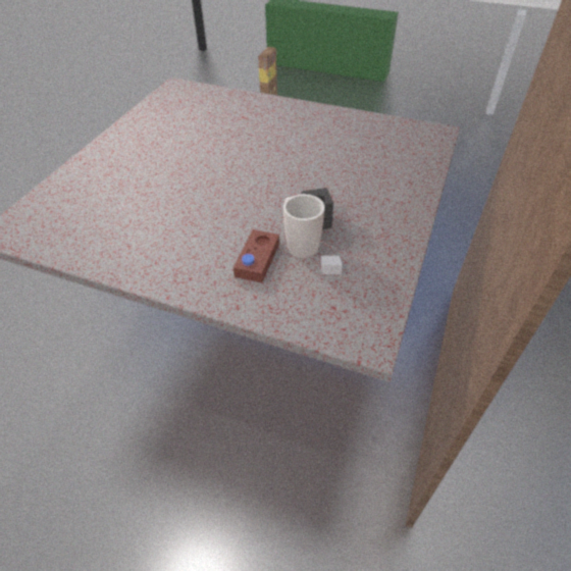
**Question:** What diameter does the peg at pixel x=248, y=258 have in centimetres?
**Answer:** 2.6 cm.

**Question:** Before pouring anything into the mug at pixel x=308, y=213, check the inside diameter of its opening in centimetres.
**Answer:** 8.1 cm.

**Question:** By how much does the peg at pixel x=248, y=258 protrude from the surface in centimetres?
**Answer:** 1.0 cm.

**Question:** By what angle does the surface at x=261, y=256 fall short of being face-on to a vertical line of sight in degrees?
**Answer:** 1°.

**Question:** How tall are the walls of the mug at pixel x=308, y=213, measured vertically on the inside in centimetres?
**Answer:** 11.8 cm.

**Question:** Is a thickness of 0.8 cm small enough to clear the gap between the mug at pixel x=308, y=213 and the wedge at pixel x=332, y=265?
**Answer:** Yes.

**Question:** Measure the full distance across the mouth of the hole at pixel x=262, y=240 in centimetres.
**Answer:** 3.3 cm.

